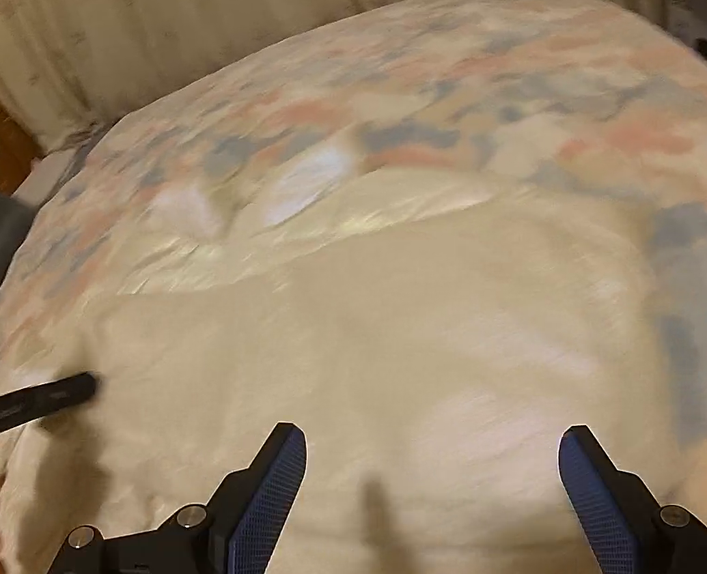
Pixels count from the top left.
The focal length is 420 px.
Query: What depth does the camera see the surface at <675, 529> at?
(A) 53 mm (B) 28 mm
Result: (A)
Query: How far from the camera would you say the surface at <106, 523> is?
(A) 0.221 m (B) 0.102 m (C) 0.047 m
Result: (A)
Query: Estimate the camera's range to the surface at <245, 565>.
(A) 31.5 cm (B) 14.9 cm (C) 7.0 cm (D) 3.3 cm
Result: (C)
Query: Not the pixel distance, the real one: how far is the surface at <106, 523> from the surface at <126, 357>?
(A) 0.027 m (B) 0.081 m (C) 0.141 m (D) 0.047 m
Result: (C)
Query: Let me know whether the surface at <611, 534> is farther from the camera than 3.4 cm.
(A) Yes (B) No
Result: (A)
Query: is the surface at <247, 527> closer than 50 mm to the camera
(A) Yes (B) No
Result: (B)
